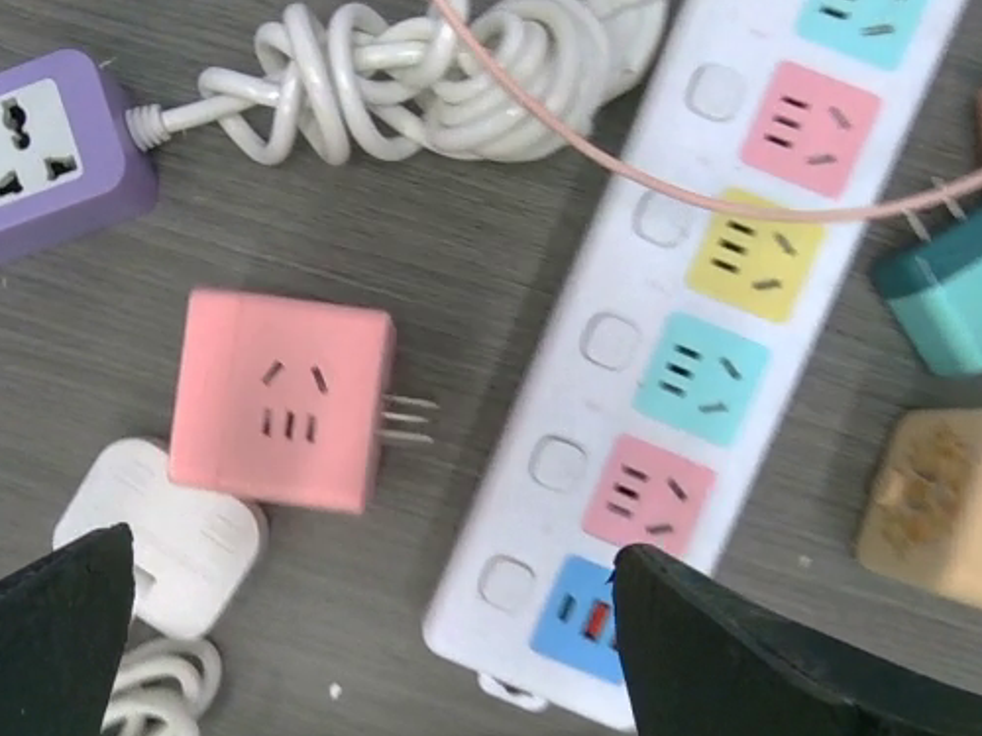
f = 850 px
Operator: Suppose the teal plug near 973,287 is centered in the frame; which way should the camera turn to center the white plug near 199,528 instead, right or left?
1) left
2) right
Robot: 1
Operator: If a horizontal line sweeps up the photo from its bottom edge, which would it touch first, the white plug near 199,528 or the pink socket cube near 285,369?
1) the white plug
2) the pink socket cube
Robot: 1
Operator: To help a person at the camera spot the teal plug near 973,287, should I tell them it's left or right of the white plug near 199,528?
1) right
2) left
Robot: 1
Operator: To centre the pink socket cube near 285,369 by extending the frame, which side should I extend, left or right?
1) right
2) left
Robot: 2
